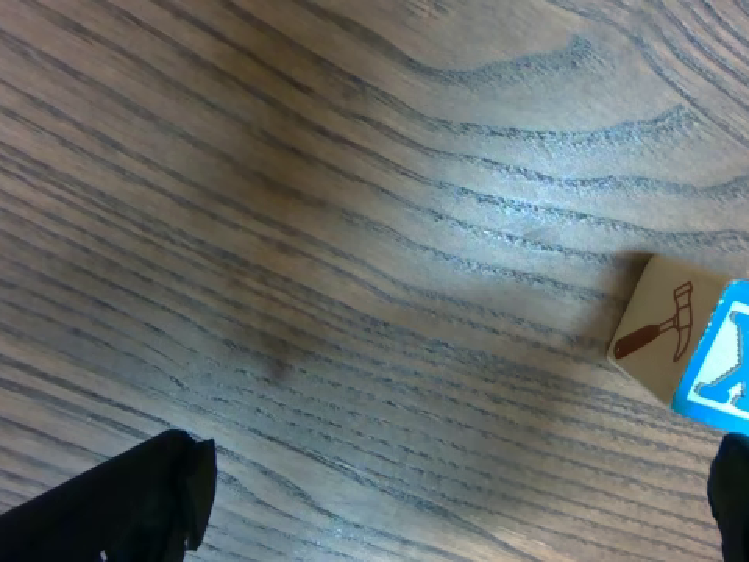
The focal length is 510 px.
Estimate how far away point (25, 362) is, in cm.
11.6
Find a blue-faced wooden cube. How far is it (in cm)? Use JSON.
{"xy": [720, 342], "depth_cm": 10.4}
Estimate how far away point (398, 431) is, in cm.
13.2
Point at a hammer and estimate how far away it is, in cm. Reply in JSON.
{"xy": [637, 341], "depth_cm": 12.4}
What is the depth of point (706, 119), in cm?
12.6
